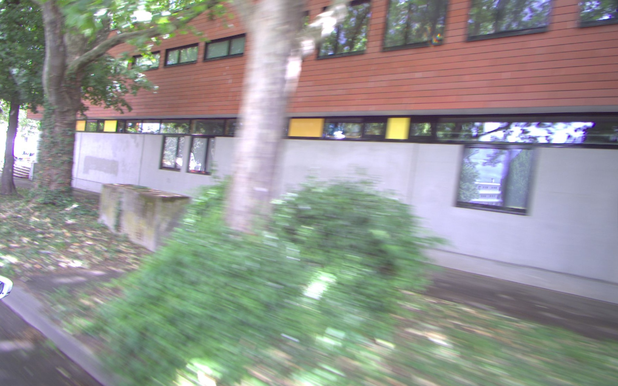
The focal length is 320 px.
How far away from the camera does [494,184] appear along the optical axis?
7.77 meters

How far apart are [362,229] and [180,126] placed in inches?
653

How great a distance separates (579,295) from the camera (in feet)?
22.0

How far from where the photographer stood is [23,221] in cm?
632

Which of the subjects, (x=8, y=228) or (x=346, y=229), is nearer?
(x=346, y=229)

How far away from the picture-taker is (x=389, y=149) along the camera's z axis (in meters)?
9.03

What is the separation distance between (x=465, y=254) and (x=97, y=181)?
1863 cm

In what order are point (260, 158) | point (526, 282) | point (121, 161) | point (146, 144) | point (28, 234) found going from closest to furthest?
point (260, 158), point (28, 234), point (526, 282), point (146, 144), point (121, 161)

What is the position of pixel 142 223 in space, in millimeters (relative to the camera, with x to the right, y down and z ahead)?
(-3149, 389, 5944)

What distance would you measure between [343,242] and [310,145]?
6917mm

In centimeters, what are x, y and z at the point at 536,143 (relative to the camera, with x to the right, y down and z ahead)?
(591, -147, 831)

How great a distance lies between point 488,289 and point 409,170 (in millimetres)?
3503

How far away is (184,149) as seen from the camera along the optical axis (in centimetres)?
1380

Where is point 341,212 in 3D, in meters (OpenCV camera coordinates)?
(0.38, 0.13, 3.97)

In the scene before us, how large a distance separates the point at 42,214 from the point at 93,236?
5.61ft

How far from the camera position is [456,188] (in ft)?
26.4

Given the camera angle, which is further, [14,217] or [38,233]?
[14,217]

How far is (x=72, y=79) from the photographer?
7295mm

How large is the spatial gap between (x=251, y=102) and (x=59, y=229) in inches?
218

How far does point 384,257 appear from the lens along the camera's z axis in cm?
378

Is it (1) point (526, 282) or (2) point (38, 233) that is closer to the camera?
(2) point (38, 233)

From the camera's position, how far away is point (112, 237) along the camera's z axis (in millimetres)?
6259

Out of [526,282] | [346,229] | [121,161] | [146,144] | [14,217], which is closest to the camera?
[346,229]
